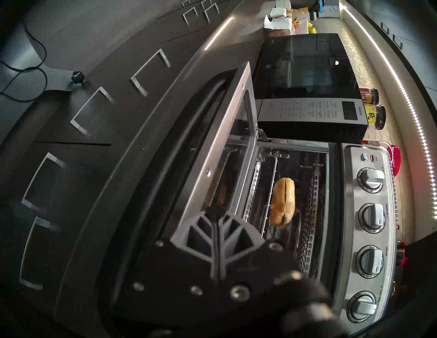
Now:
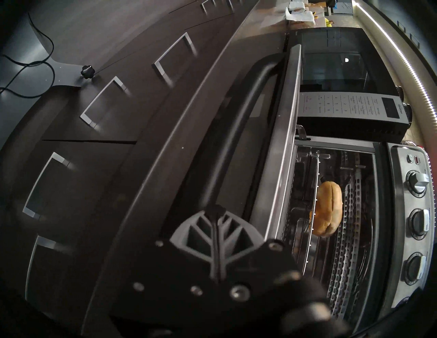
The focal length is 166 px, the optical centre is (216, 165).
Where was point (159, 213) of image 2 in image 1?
[125, 195]
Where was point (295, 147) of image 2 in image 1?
[257, 148]
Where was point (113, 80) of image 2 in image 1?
[99, 89]
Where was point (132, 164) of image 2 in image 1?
[106, 161]
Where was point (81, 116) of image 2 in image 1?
[71, 121]
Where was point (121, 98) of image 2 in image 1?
[105, 107]
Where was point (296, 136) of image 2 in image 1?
[259, 138]
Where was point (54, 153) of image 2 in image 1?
[48, 153]
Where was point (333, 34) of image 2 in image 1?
[307, 41]
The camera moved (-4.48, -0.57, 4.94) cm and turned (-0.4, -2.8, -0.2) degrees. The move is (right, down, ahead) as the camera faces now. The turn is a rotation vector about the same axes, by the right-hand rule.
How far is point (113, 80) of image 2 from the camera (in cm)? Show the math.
Same point in image 1: (99, 89)
Lens distortion: too large to triangulate
Depth: about 29.3 cm
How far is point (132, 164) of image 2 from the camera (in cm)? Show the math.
Same point in image 1: (106, 161)
Lens distortion: too large to triangulate
Depth: about 13.1 cm
